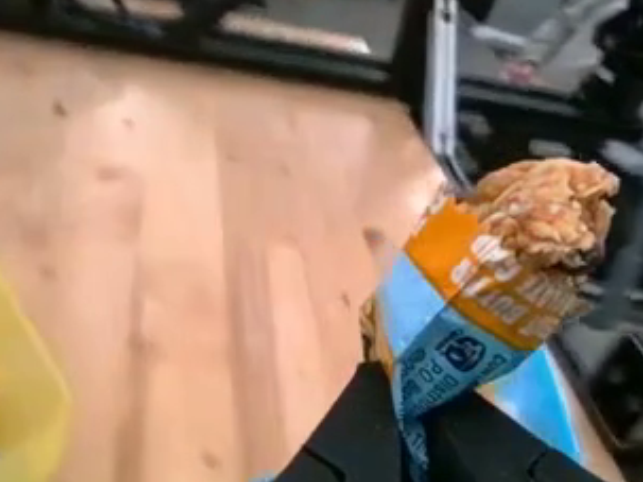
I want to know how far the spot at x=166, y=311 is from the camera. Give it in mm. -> 344 millimeters
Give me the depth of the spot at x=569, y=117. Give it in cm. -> 71.1 centimeters
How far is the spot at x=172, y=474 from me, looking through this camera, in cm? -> 26.5 centimeters
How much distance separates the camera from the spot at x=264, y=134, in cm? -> 54.7 centimeters
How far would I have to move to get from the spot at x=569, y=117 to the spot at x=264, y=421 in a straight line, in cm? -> 54.0 centimeters
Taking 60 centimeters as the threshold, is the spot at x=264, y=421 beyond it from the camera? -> nope
